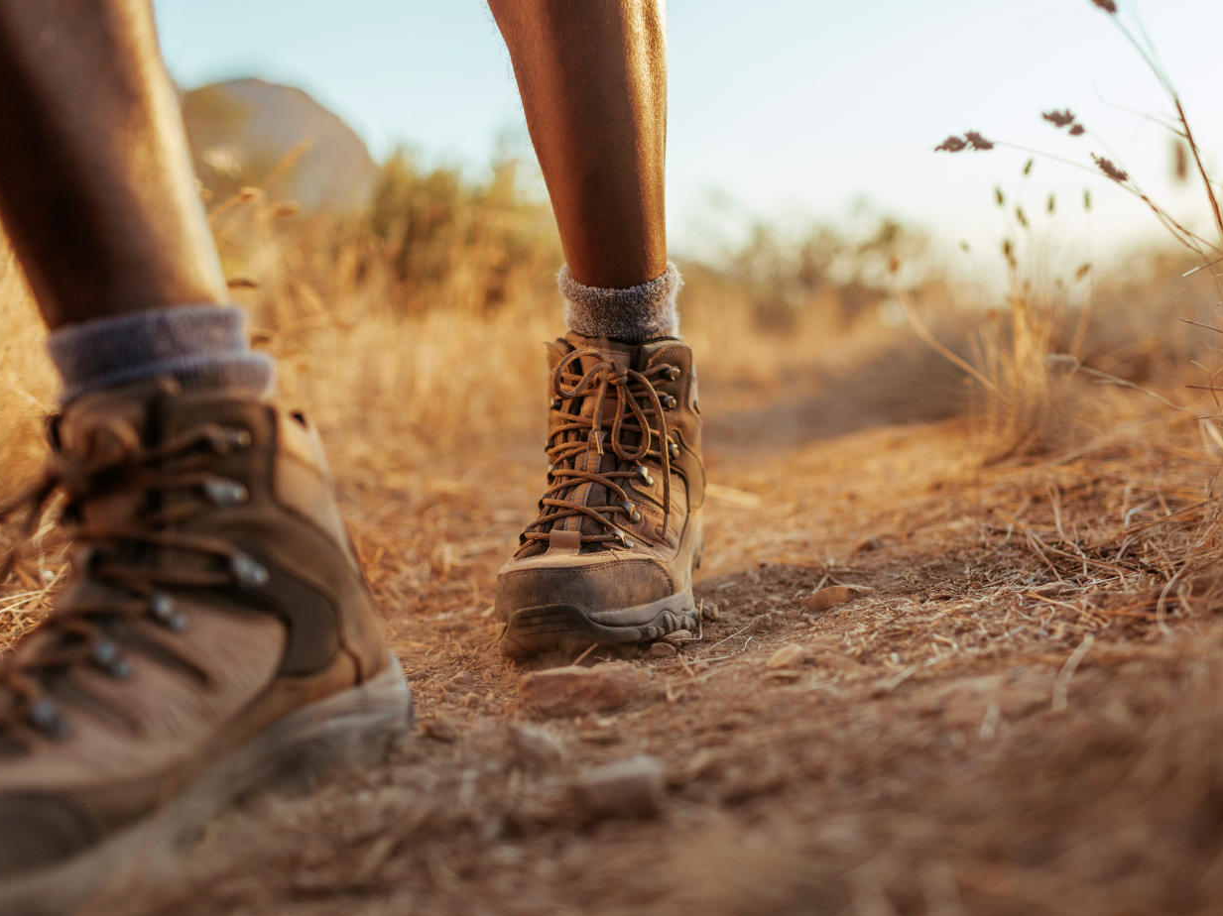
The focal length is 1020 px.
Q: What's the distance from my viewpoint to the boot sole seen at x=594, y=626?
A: ~56.0 cm
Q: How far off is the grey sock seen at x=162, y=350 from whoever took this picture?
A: ~42.1 cm
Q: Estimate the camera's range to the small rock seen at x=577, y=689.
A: ~49.5 cm
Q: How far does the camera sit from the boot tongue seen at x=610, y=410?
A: ~62.6 cm
